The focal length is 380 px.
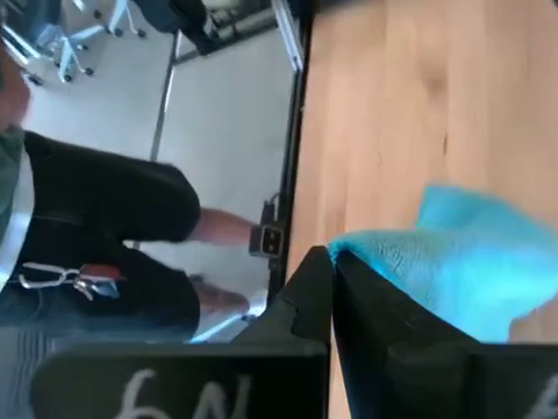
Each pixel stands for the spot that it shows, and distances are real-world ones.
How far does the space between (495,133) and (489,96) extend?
0.052m

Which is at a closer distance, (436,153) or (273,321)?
(273,321)

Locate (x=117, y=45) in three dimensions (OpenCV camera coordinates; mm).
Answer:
(-1273, -1295, 3020)

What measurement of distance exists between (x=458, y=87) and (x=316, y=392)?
1.786 ft

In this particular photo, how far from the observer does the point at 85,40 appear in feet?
10.629

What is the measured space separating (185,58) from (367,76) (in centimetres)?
206.2

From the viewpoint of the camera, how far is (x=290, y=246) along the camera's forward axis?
0.596 meters

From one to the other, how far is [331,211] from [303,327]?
19.97 inches

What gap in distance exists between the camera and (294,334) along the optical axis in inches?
2.44

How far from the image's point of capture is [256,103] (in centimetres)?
186.8

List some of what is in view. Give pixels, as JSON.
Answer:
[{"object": "towel", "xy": [370, 250]}]

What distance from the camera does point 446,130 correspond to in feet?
1.601

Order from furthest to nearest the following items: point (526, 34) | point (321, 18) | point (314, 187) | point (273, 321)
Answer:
1. point (321, 18)
2. point (314, 187)
3. point (526, 34)
4. point (273, 321)

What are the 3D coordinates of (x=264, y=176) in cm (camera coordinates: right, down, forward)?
(-6.3, -14.9, 171.3)

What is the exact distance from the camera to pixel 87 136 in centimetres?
291.4

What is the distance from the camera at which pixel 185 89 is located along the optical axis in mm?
2293

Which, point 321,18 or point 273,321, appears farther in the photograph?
point 321,18

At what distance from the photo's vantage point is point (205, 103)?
2.131 metres
